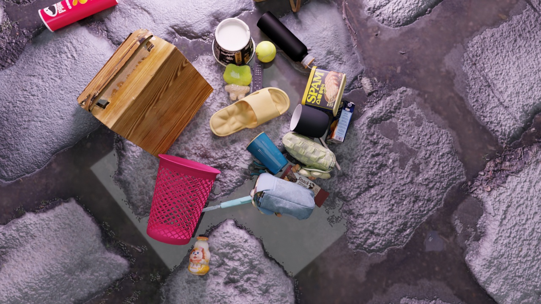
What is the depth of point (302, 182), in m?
1.217
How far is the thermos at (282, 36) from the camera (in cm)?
124.0
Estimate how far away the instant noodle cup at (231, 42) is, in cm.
120.2
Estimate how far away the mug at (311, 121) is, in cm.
119.2
